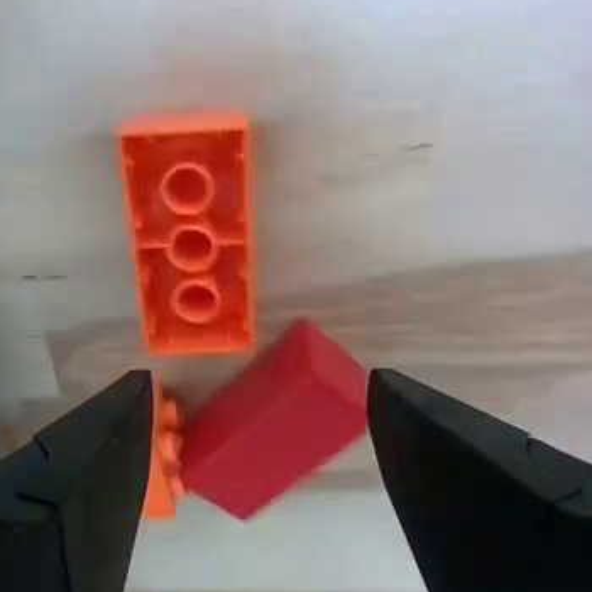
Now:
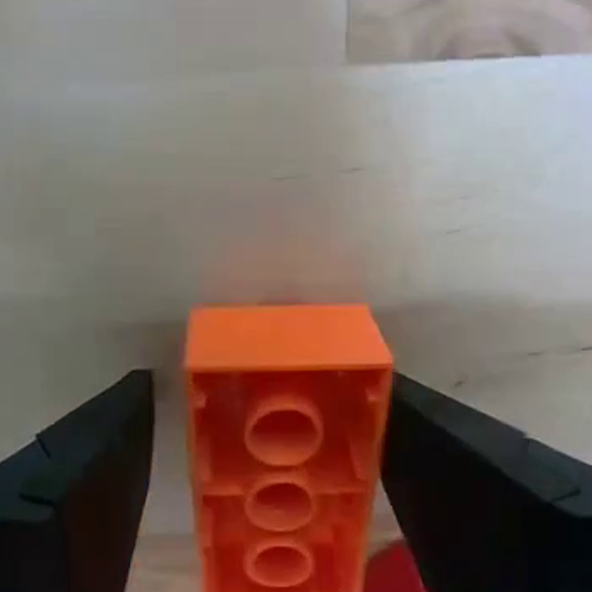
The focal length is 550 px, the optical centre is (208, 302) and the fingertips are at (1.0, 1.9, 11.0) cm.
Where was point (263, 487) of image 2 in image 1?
[178, 234]
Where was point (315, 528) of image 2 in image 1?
[219, 273]
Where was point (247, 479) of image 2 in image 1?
[167, 233]
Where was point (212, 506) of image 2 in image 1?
[147, 260]
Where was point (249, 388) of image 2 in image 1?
[161, 151]
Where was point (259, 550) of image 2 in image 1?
[181, 289]
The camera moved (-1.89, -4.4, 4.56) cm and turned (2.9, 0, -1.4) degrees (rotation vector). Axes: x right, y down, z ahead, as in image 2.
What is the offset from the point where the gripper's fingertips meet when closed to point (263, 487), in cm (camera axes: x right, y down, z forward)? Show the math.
Match in image 1: (178, 234)
Lens distortion: small
Corrected for the turn = (178, 234) rotated by (-2.9, 0, 1.4) degrees = (179, 261)
Parallax in y = 261 - 487 = -226 px
Pixels from centre = 261 - 302 = -41 px
Depth = (focal length * move down - pixels from centre * move ahead) / parallax = (550 * (-4.4) - (-41) * 4.56) / (-226) = (-2420 - (-186.96)) / (-226) = -2233.04 / (-226) = 9.9 cm
Right of the camera = (x - centre x) * depth / focal length = (263 - 208) * 9.9 / 550 = 1.0 cm
Down from the camera = (y - centre y) * depth / focal length = (487 - 302) * 9.9 / 550 = 3.3 cm
Offset = (right, down, depth) - fingertips = (1.0, 3.3, 9.9) - (1.0, 1.9, 11.0) = (0.0, 1.4, -1.1) cm
Would the fingertips close on that exact spot? yes
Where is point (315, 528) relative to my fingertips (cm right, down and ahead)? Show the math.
Match in image 1: (219, 273)
Lens distortion: small
Corrected for the turn = (219, 273) rotated by (-2.9, 0, 1.4) degrees = (219, 301)
Parallax in y = 301 - 528 = -227 px
Pixels from centre = 301 - 302 = -1 px
Depth = (focal length * move down - pixels from centre * move ahead) / parallax = (550 * (-4.4) - (-1) * 4.56) / (-227) = (-2420 - (-4.56)) / (-227) = -2415.44 / (-227) = 10.6 cm
Right of the camera = (x - centre x) * depth / focal length = (315 - 208) * 10.6 / 550 = 2.1 cm
Down from the camera = (y - centre y) * depth / focal length = (528 - 302) * 10.6 / 550 = 4.4 cm
Offset = (right, down, depth) - fingertips = (2.1, 4.4, 10.6) - (1.0, 1.9, 11.0) = (1.1, 2.5, -0.4) cm
Would the fingertips close on that exact spot? no
